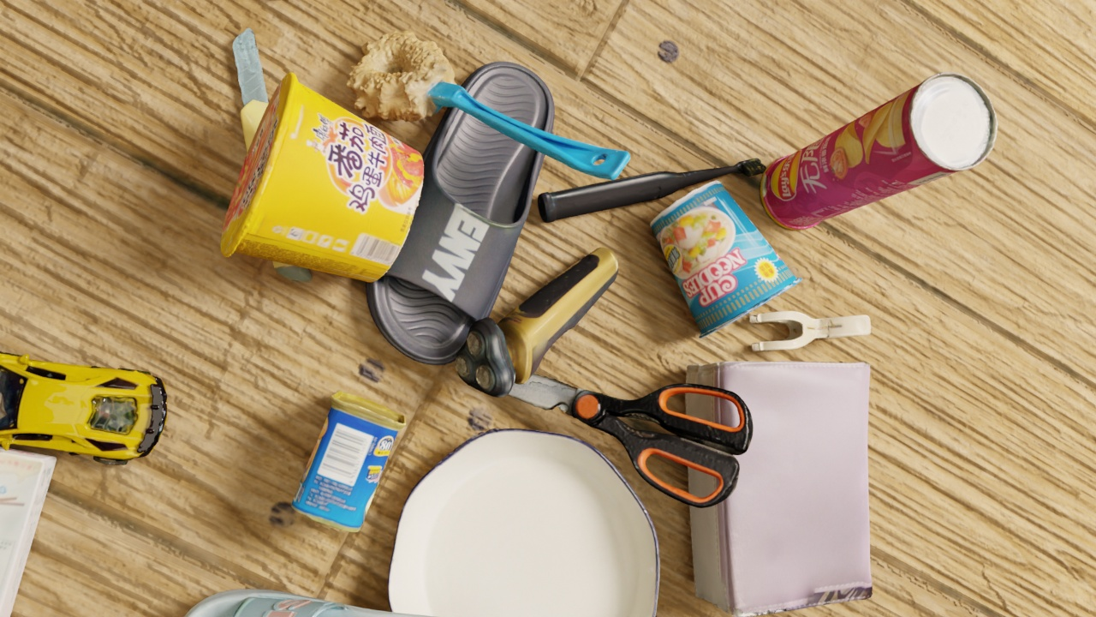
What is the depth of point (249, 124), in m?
0.620
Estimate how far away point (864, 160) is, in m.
0.599
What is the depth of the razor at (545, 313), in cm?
63.9
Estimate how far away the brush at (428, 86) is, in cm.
60.4
